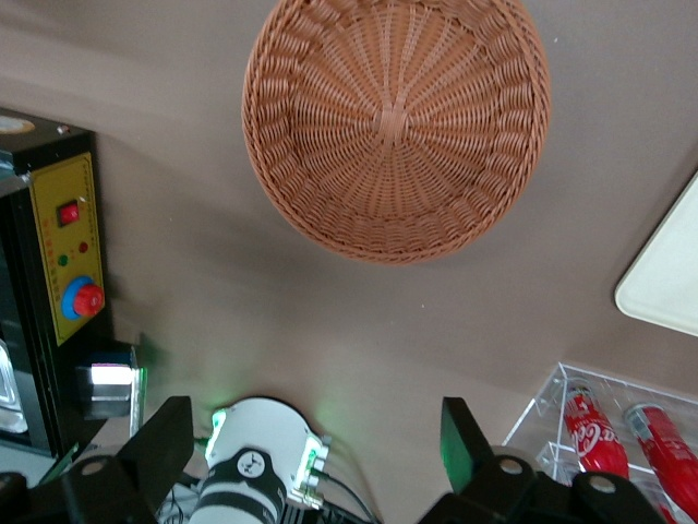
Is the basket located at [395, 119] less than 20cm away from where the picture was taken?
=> no
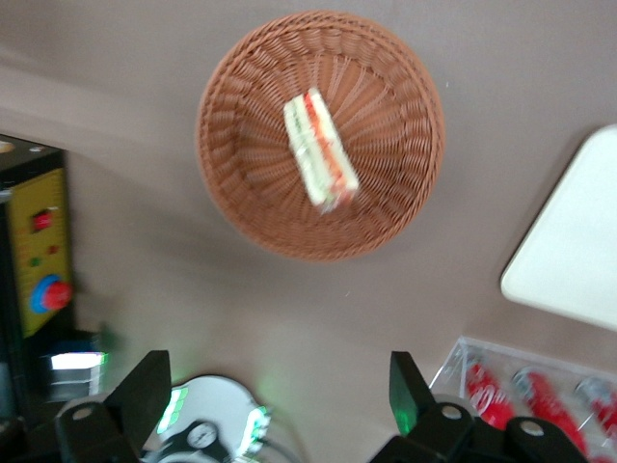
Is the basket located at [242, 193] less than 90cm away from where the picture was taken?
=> yes
